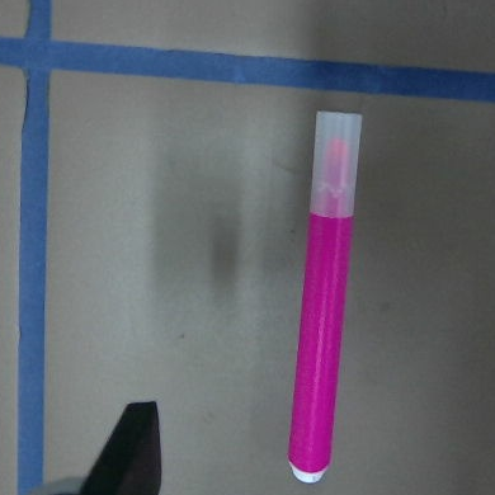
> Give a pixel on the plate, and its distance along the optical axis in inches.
plate not found
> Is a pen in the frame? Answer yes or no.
yes
